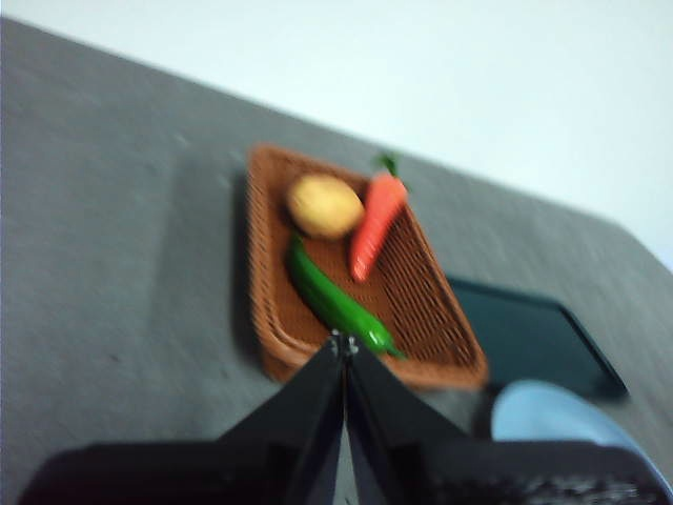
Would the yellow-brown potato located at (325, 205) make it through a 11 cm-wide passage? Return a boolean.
True

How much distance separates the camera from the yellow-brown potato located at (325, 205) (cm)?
Approx. 48.2 cm.

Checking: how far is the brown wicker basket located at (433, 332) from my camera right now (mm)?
Approx. 431 mm.

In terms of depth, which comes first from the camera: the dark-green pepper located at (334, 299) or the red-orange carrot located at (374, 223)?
The dark-green pepper.

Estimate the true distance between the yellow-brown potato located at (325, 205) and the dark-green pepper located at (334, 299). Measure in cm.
Approx. 11.5 cm.

